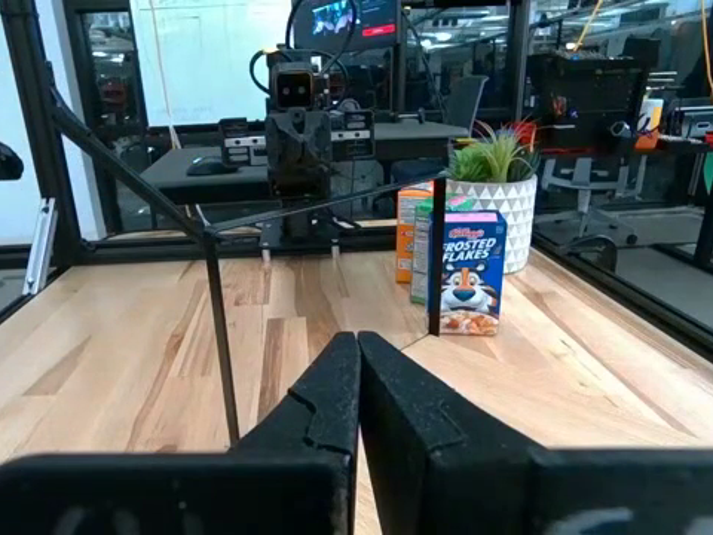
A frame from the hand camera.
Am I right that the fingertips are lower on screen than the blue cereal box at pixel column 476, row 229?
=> Yep.
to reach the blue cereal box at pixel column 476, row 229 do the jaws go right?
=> Yep
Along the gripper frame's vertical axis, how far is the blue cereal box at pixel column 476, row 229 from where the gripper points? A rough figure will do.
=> It's 7 cm down in the gripper's frame.
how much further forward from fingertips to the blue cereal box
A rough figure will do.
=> 36 cm or so.
